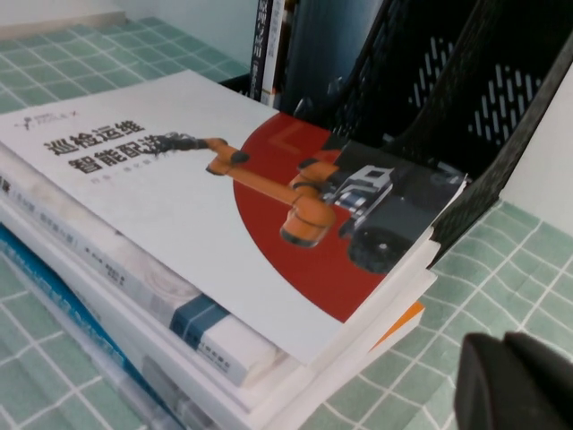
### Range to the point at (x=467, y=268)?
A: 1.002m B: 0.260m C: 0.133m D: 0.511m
D

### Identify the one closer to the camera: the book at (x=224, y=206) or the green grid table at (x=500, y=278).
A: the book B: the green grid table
A

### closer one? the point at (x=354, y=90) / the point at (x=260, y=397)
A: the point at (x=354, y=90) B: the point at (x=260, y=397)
B

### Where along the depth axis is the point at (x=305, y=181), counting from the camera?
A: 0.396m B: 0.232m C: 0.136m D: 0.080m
A

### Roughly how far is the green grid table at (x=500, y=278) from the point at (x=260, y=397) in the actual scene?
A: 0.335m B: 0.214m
A

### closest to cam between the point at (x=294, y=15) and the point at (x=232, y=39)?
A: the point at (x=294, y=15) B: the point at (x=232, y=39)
A

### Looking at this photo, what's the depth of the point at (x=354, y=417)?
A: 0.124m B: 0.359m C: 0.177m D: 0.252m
B

